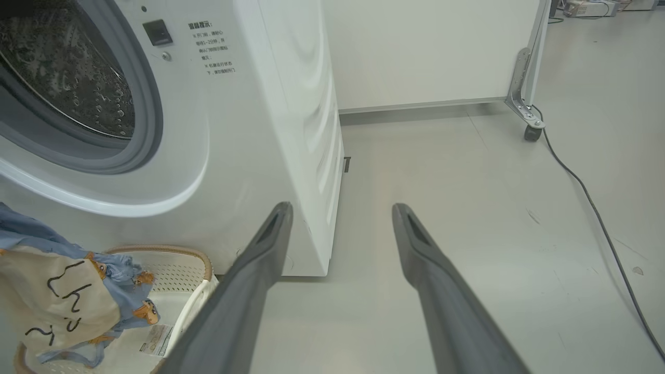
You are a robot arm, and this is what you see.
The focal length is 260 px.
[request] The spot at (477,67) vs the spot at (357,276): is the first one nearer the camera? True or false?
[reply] false
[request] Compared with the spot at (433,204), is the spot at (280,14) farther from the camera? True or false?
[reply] false
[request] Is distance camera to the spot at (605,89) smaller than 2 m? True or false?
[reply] true
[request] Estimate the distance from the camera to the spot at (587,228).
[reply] The depth is 0.529 m.
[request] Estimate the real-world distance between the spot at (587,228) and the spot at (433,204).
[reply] roughly 0.326 m
